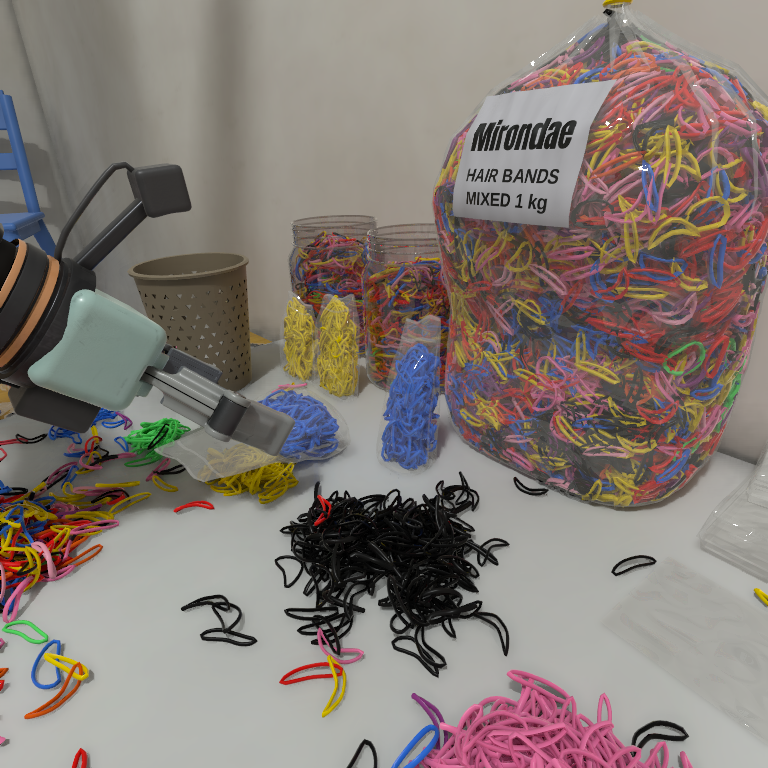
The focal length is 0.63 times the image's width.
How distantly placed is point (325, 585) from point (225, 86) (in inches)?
31.32

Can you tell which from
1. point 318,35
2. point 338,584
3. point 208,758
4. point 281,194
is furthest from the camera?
point 281,194

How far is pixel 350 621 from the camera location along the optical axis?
248 millimetres

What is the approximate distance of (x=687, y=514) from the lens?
31.3 centimetres

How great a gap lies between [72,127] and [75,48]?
0.323m

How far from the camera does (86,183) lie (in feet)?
5.354

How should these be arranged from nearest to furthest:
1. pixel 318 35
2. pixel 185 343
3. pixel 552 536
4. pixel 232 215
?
pixel 552 536 < pixel 185 343 < pixel 318 35 < pixel 232 215

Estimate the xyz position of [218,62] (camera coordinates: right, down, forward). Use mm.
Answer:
(-257, -500, 769)

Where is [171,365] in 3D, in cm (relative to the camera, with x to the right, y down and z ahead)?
(-15.3, -1.3, 35.7)

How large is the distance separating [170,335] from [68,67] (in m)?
1.437

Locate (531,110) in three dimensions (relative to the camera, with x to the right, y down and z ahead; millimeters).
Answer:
(78, -145, 262)

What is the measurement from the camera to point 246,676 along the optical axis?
0.226 meters

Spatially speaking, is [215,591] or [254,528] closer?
[215,591]

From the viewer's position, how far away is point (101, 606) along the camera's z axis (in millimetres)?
264

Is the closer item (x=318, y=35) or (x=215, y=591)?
(x=215, y=591)

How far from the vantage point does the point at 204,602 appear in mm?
261

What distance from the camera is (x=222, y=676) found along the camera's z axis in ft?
0.742

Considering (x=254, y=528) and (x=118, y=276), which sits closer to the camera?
(x=254, y=528)

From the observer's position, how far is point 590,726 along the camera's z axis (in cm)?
17.6

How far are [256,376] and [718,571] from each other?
427 mm

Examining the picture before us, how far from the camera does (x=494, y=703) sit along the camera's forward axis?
0.662ft

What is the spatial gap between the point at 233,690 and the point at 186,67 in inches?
38.25

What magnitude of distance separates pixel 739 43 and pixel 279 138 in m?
0.564
